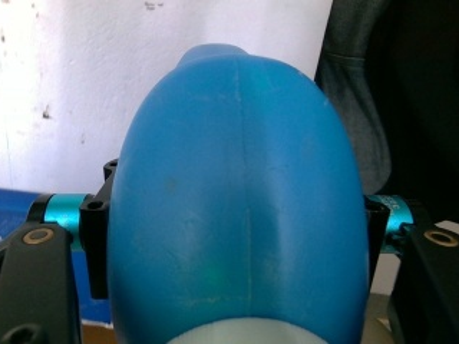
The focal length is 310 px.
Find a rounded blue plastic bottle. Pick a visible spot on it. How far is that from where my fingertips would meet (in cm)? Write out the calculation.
Where the fingertips would meet: pixel (219, 192), depth ~ 11.4 cm
Rounded blue plastic bottle: pixel (237, 240), depth ~ 6.2 cm
Forward = object depth - fingertip depth = 6.2 - 11.4 = -5.2 cm
Right of the fingertips ~ -0.1 cm
Down from the fingertips ~ 0.6 cm
Total distance = sqrt(forward**2 + right**2 + down**2) = sqrt((-5.2)**2 + (-0.1)**2 + 0.6**2) = 5.2 cm
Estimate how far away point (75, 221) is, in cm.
8.5
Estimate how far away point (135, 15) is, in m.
0.278
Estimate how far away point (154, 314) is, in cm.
6.3
